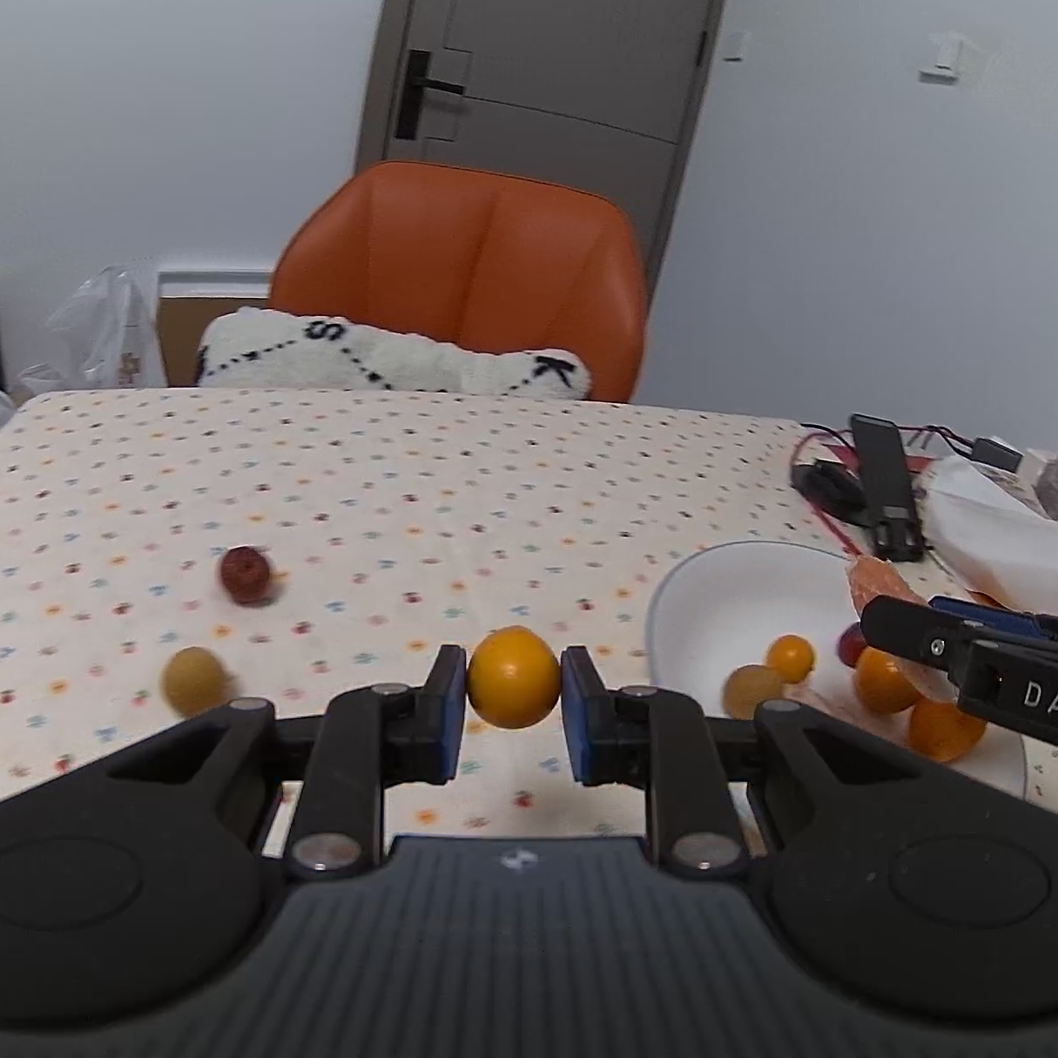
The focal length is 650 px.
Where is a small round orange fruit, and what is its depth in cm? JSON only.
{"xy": [512, 674], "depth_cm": 14.4}
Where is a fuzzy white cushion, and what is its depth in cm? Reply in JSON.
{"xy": [255, 348], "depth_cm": 70.3}
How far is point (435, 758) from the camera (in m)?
0.10
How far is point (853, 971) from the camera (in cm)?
3.9
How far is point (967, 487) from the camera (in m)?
0.43
